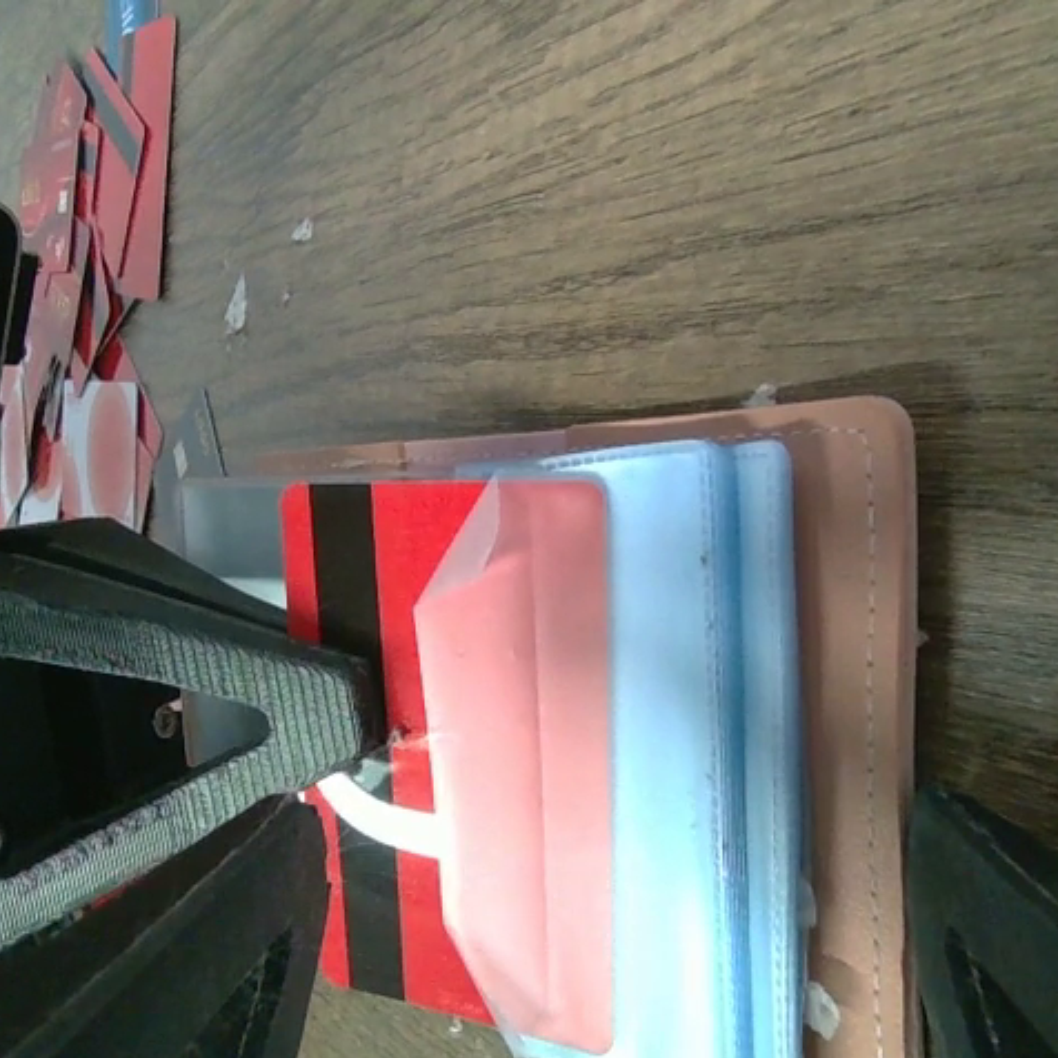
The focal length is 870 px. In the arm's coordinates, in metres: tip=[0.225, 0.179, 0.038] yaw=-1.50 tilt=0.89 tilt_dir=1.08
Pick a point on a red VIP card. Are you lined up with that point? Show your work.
Red VIP card: pixel (150, 50)
Going straight down, the gripper lands at: (695, 818)
Offset right in the image ≈ -0.232 m
Offset up in the image ≈ 0.187 m
Image right, in the arm's axes = (cos(yaw), sin(yaw)) = (cos(-1.50), sin(-1.50)) = (0.071, -0.997)
Image up, in the arm's axes = (-sin(yaw), cos(yaw)) = (0.997, 0.071)
Move = offset right × image right + offset up × image up = -0.232 × (0.071, -0.997) + 0.187 × (0.997, 0.071) = (0.170, 0.245) m
Target = tip + move = (0.225, 0.179) + (0.170, 0.245) = (0.395, 0.424) m
Length of the move = √(0.170² + 0.245²) = 0.298 m
Lined up (within 0.02 m)? 0.298 ≥ 0.02, so no
